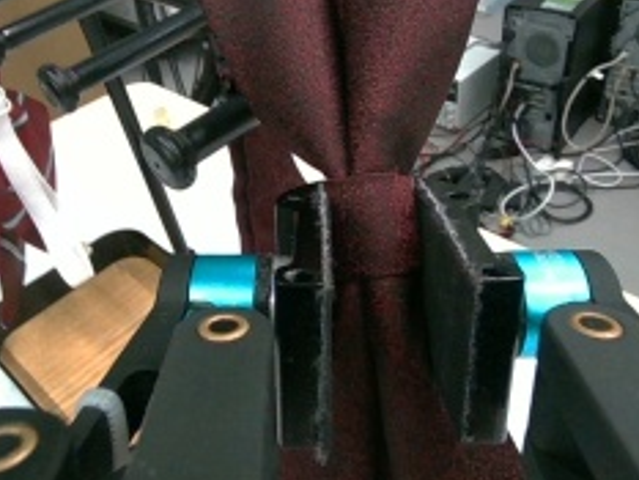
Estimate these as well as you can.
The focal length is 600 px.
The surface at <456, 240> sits 0.09 metres from the camera.
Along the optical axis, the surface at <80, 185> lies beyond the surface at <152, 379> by 0.36 metres.
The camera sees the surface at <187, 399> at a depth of 0.06 metres.
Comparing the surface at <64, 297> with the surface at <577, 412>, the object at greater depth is the surface at <64, 297>.
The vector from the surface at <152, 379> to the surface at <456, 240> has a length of 0.05 metres.
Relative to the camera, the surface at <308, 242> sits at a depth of 0.09 metres.
